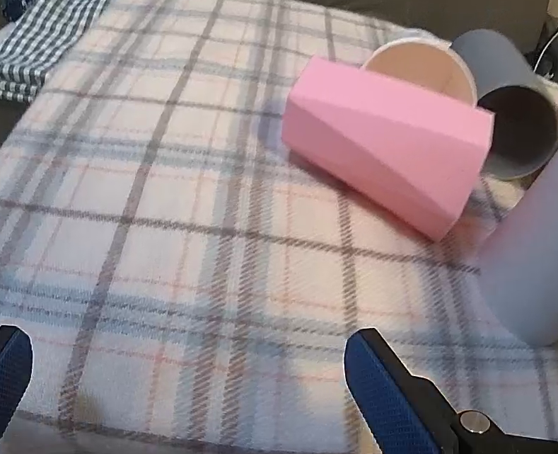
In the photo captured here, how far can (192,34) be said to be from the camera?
30.2 cm

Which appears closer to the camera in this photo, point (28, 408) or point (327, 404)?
point (28, 408)

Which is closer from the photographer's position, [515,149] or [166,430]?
[166,430]

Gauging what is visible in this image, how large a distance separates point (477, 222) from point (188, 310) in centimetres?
16.8

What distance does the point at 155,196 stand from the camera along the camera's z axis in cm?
19.2

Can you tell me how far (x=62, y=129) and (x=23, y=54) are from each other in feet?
1.60

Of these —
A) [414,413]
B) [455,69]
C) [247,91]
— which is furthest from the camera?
[247,91]

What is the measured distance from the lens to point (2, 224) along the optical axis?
0.16 metres

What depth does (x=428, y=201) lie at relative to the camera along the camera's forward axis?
0.609ft

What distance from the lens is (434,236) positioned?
0.21 m

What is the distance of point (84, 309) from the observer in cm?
14.9

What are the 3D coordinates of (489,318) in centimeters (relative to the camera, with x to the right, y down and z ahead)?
(10.3, 4.3, 19.0)

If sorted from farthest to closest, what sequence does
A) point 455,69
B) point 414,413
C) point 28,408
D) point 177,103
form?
point 177,103 > point 455,69 > point 28,408 > point 414,413

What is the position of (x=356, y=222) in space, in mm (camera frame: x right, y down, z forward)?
(38, -2, 209)

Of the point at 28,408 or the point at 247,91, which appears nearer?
the point at 28,408

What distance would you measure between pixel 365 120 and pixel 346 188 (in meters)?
0.05

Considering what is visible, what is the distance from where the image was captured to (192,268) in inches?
6.77

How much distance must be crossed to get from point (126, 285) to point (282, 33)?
256 mm

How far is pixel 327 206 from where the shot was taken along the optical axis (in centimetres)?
21.2

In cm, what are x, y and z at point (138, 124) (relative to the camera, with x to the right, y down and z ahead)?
(-7.5, -5.6, 22.2)

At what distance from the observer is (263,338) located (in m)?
0.16

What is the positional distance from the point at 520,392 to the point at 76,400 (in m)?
0.18

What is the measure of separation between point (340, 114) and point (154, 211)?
94mm
